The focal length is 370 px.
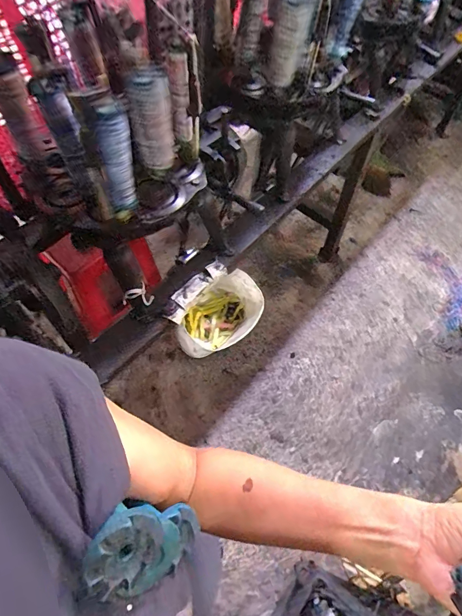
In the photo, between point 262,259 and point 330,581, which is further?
point 262,259

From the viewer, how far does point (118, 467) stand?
9.36 inches

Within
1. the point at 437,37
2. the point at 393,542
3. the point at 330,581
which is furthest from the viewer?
the point at 437,37

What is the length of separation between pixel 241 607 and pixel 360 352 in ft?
2.972

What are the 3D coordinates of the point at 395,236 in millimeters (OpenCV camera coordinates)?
(751, -326, 1704)

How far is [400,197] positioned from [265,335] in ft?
3.291

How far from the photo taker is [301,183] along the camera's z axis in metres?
0.948

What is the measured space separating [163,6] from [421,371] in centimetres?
136.9

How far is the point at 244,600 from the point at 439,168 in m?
2.011

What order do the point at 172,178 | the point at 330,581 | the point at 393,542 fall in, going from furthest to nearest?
the point at 330,581
the point at 172,178
the point at 393,542

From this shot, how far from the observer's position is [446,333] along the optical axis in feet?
4.777

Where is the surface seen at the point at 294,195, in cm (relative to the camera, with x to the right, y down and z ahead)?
(16.0, -28.3, 93.8)

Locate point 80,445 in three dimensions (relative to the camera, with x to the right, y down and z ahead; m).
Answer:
(-0.085, 0.078, 0.211)

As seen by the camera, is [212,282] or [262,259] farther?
[262,259]

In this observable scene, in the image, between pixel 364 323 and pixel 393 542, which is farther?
pixel 364 323

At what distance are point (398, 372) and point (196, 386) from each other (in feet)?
2.466

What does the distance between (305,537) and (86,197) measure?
0.551 m

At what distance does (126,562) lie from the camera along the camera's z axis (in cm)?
20.8

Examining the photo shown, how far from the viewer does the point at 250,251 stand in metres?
1.539

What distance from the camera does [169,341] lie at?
4.339 ft

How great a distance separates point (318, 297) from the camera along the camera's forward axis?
1.588 meters

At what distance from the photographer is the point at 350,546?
0.280m

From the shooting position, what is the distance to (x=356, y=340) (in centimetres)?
145.3
